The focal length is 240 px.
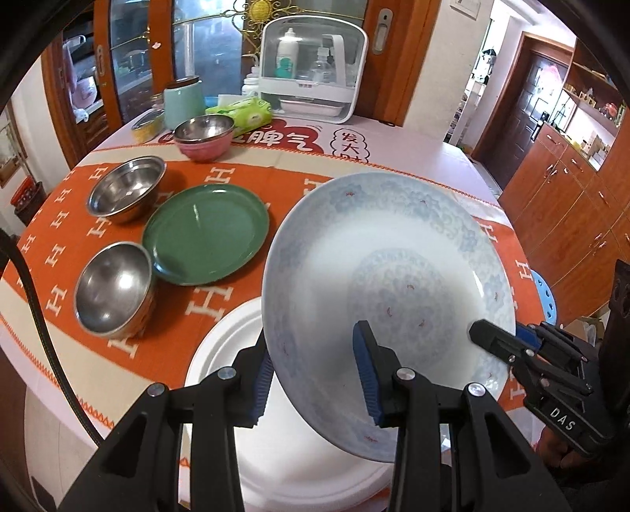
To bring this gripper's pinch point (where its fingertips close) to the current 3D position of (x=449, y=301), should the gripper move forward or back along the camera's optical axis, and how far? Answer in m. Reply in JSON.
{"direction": "forward", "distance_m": 0.020}

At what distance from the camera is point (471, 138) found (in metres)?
2.372

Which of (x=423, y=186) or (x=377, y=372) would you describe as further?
(x=423, y=186)

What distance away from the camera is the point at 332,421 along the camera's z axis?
0.096 meters

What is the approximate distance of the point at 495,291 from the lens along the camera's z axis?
5.67 inches

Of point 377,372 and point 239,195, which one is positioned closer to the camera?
point 377,372

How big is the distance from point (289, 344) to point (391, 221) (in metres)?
0.107

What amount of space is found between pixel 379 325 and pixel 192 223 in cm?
27.9

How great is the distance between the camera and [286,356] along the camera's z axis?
10.3 centimetres

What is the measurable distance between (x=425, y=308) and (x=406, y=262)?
0.111 ft

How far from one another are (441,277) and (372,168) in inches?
13.83

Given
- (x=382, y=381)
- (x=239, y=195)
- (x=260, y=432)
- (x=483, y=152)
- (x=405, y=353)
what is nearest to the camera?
(x=382, y=381)

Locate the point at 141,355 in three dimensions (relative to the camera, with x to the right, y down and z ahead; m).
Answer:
(-0.186, 0.094, 0.200)

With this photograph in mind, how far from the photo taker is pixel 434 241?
0.163 m

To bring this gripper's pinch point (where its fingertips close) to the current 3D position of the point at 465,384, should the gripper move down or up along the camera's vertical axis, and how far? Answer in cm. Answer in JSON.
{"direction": "down", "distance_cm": 4.2}

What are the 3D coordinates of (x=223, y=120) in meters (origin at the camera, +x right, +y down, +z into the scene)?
(-0.176, -0.290, 0.390)

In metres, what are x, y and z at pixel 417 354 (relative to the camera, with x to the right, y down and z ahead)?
(0.064, 0.053, 0.133)

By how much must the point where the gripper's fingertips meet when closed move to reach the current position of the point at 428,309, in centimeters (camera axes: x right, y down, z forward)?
(7.6, -0.7, 1.5)

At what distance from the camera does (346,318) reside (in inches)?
5.21

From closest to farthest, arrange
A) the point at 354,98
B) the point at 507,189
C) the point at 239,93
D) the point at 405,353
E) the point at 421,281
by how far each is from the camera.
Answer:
the point at 405,353 → the point at 421,281 → the point at 354,98 → the point at 239,93 → the point at 507,189

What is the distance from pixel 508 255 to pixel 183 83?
31.41 inches

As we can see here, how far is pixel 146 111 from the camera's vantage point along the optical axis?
0.592 meters

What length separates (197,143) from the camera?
0.337 metres

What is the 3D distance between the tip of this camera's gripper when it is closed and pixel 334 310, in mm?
16

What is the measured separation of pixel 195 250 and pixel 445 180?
524 mm

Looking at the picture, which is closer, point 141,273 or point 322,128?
point 141,273

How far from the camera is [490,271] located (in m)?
0.148
